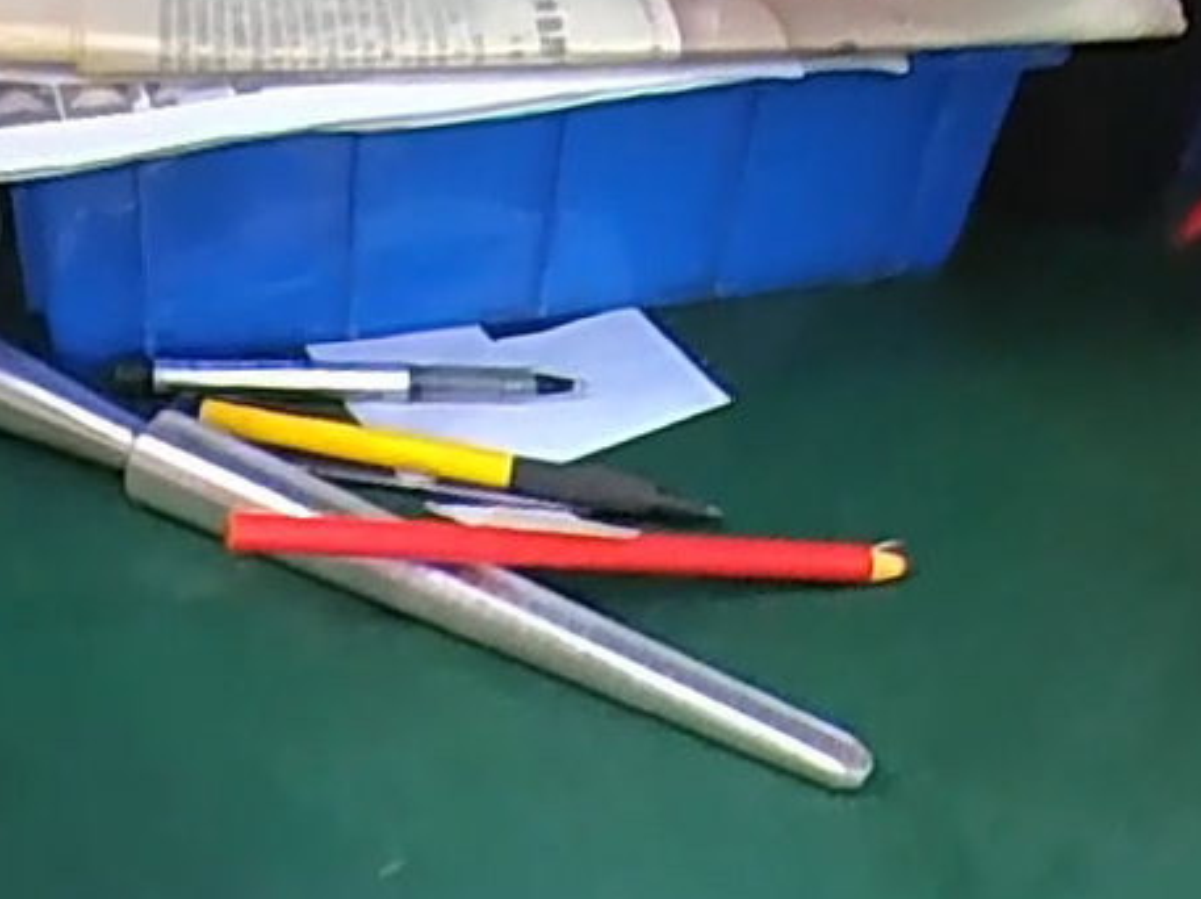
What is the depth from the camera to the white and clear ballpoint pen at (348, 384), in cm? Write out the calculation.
Edge pixels: (115, 375), (576, 384)
Actual size across the view: about 12.4 cm
Size in pixels = sqrt((576 - 115)^2 + (384 - 375)^2) = 461 px
Focal length: about 1680 px
Distance from the camera = focal length * actual size / size in pixels = 1680 * 12.4 / 461 = 45.2 cm
